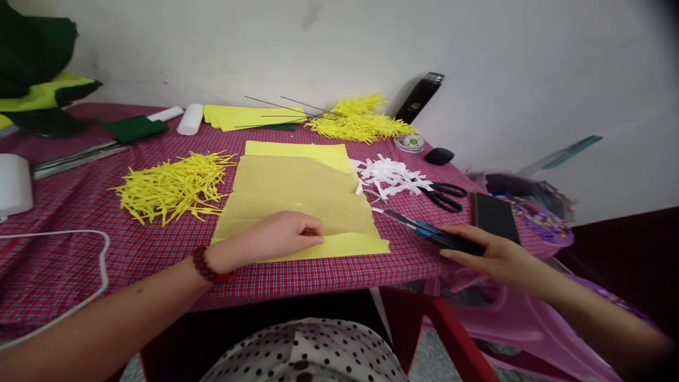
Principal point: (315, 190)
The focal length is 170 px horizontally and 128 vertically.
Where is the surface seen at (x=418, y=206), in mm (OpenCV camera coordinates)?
(210, 43, 342)

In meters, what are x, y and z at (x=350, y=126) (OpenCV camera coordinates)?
(0.097, -0.239, 0.468)

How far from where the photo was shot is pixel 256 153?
38.4 cm

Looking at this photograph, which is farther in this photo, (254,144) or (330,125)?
(330,125)

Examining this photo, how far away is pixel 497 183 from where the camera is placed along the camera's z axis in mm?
1184

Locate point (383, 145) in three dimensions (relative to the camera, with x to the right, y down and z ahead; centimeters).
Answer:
(20.2, -17.8, 49.7)

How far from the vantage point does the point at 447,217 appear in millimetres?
332

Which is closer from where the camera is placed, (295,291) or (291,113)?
(295,291)

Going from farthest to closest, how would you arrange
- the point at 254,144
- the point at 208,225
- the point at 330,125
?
1. the point at 330,125
2. the point at 254,144
3. the point at 208,225

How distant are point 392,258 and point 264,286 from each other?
18.8 cm

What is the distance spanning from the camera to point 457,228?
9.61 inches

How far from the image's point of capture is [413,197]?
13.94 inches

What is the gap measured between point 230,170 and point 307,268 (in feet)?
0.918

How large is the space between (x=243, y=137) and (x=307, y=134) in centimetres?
17.3

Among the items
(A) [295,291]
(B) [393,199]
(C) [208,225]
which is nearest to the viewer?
(A) [295,291]

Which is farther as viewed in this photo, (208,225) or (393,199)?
(393,199)

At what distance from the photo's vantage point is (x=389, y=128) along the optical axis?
0.481 meters

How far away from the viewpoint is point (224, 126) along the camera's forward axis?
44.0 centimetres

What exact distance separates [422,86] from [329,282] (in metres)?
0.664

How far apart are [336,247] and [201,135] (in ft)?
1.492

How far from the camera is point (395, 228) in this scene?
0.971 feet

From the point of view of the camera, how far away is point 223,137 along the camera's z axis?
0.420 m

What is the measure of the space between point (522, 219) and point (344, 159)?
83.4 centimetres
